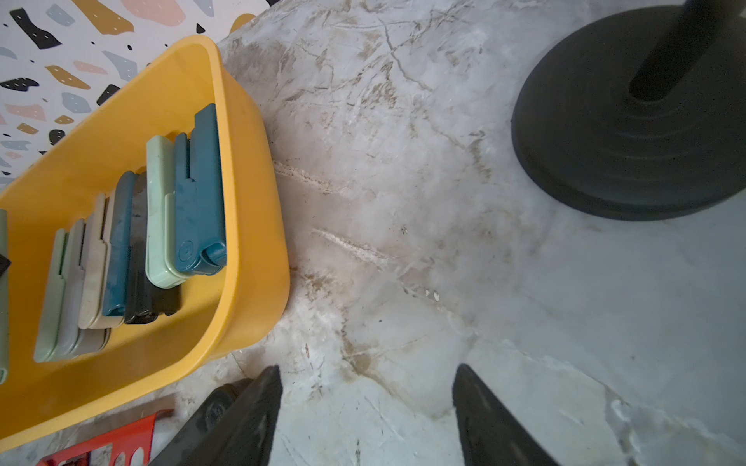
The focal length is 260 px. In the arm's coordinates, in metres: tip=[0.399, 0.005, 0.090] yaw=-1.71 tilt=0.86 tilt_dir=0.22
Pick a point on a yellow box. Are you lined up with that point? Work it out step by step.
Yellow box: at (58, 191)
Where the gripper would land if lowered vertically: (414, 359)
Offset right in the image ≈ -0.389 m
Offset up in the image ≈ 0.148 m
Image right, in the arm's axes = (cos(yaw), sin(yaw)) = (cos(-1.71), sin(-1.71)) = (-0.139, -0.990)
Image up, in the arm's axes = (-sin(yaw), cos(yaw)) = (0.990, -0.139)
Move = offset right × image right + offset up × image up = -0.389 × (-0.139, -0.990) + 0.148 × (0.990, -0.139) = (0.201, 0.365) m
Goal = tip + move = (0.399, 0.005) + (0.201, 0.365) = (0.600, 0.370) m
Length of the move = √(0.201² + 0.365²) = 0.417 m
Lined up (within 0.02 m)? 0.417 ≥ 0.02, so no
